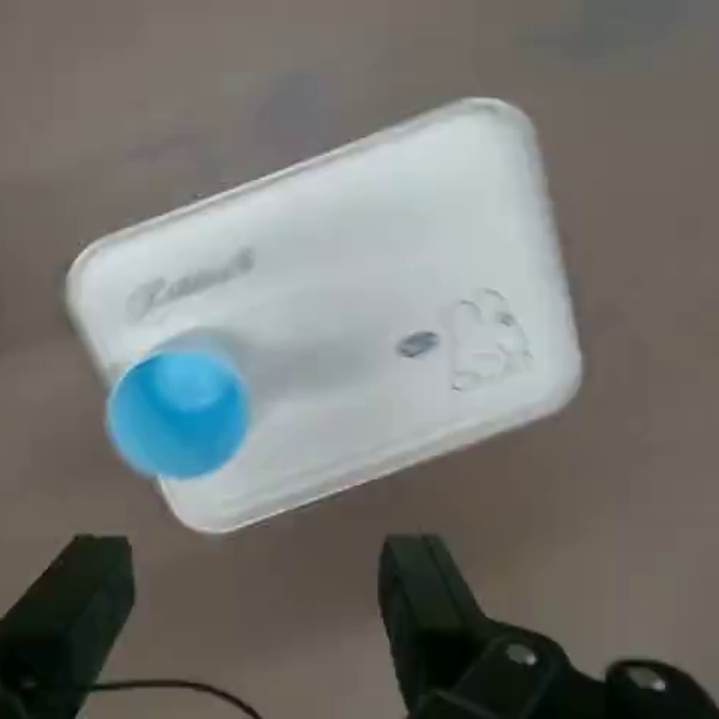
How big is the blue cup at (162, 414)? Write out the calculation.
True size ~ 7.8 cm
Edge pixels: (107, 414), (246, 414)
Size in the image = 246 - 107 = 139 px
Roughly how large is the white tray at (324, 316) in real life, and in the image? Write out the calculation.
True size ~ 30.6 cm
Edge pixels: (107, 404), (556, 239)
Size in the image = sqrt((556 - 107)**2 + (404 - 239)**2) = 478 px
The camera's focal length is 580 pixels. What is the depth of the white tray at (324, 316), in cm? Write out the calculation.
Distance from the camera = focal length * true size / size in the image = 580 * 30.6 / 478 = 37.1 cm
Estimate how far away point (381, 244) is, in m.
0.380
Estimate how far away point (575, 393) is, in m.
0.423
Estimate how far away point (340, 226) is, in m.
0.374
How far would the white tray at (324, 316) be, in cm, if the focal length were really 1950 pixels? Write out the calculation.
Distance from the camera = focal length * true size / size in the image = 1950 * 30.6 / 478 = 124.8 cm
